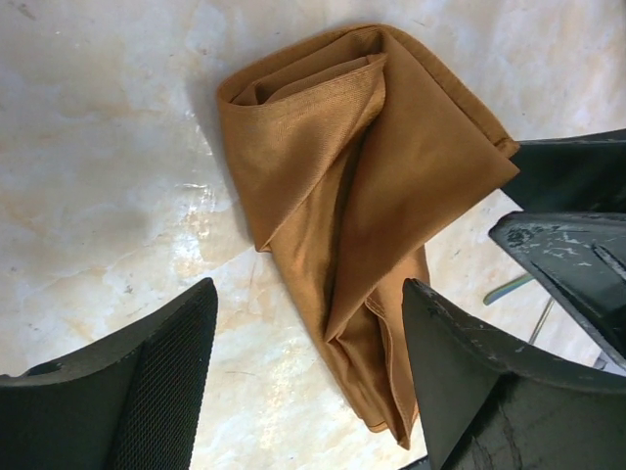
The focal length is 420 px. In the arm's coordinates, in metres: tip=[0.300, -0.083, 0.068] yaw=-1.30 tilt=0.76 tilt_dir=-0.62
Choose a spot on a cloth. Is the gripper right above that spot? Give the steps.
Cloth: at (371, 149)
Where the gripper would land: (238, 237)
Offset right in the image ≈ 0.059 m
Offset up in the image ≈ 0.036 m
Image right, in the arm's axes = (cos(yaw), sin(yaw)) = (cos(-1.30), sin(-1.30)) = (0.267, -0.964)
Image up, in the arm's axes = (-sin(yaw), cos(yaw)) = (0.964, 0.267)
Move = offset right × image right + offset up × image up = 0.059 × (0.267, -0.964) + 0.036 × (0.964, 0.267) = (0.050, -0.047) m
Target = tip + move = (0.300, -0.083) + (0.050, -0.047) = (0.350, -0.130) m
Length of the move = √(0.050² + (-0.047)²) = 0.069 m
Lined up (within 0.02 m)? 0.069 ≥ 0.02, so no
